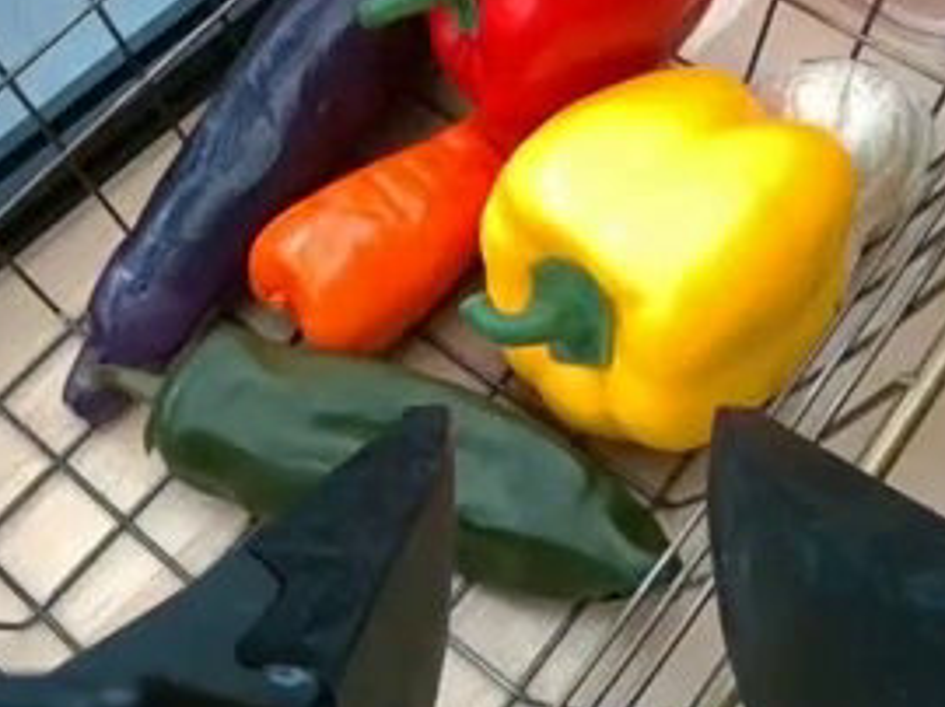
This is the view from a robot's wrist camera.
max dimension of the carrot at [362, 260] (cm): 6
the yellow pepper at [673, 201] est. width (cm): 8
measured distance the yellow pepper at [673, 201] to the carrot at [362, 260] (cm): 8
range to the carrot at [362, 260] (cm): 27
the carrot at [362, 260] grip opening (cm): 4
